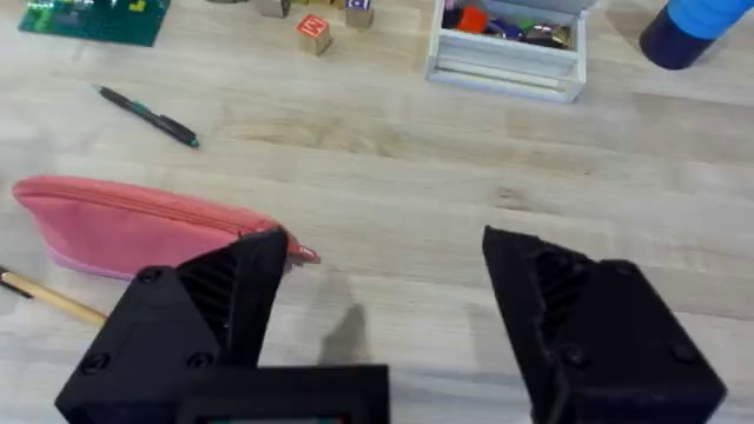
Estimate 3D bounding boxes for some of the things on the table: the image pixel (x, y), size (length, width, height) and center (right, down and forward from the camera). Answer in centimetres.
- wooden letter block: [315, 38]; [3.3, 3.3, 3.0]; [-7.6, -21.2, 52.2] cm

